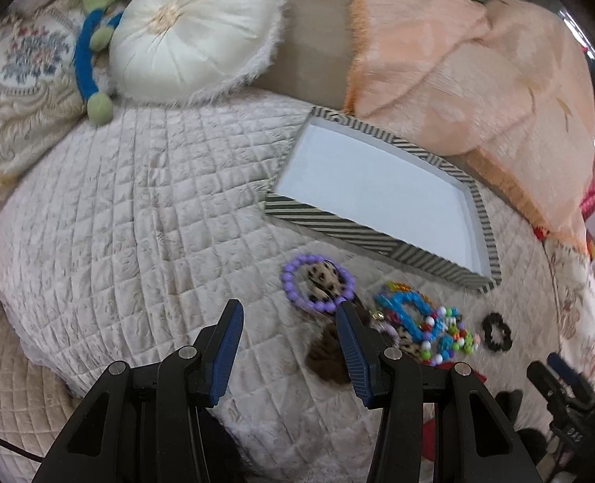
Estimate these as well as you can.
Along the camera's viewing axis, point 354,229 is 10 inches out.
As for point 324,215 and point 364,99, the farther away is point 364,99.
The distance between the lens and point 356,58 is 14 inches.
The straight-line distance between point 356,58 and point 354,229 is 13 inches.
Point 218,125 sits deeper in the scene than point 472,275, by 4 inches.
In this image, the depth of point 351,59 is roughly 16 inches.
